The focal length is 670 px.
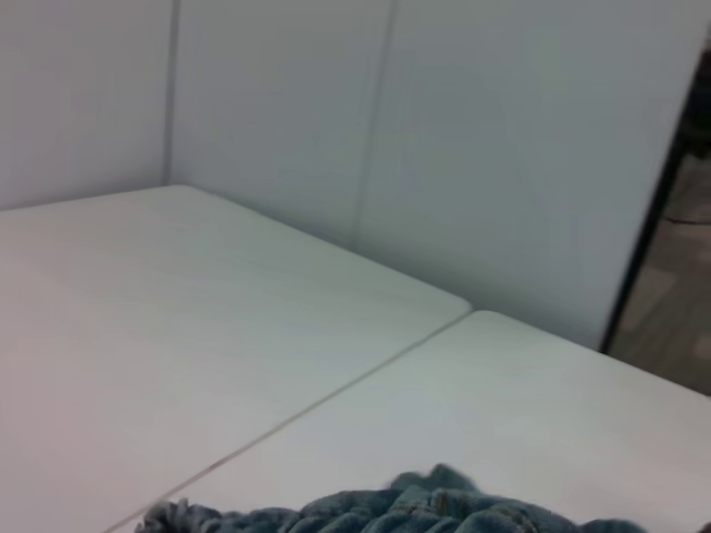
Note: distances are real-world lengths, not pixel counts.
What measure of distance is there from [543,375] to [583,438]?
0.364ft

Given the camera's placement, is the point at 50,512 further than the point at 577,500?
No

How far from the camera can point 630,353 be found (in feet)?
7.476

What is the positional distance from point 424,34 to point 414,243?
0.286 metres

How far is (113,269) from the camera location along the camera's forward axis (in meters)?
0.849

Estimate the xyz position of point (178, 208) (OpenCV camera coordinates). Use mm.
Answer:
(-275, -101, 1099)

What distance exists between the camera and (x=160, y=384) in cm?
63.2

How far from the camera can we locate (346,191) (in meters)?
1.031

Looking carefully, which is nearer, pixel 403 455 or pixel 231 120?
pixel 403 455

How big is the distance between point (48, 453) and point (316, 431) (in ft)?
0.708

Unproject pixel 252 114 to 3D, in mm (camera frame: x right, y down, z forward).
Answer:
(-152, -248, 1082)

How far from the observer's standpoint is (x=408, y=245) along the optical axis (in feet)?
3.268

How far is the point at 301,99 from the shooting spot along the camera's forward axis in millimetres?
1027

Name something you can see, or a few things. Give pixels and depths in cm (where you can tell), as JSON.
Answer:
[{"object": "shorts", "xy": [422, 512]}, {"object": "pale wall", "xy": [444, 133], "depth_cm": 91.7}]

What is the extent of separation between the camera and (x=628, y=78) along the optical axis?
30.56 inches

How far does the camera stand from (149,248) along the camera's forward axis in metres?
0.930

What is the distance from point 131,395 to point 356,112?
1.789ft
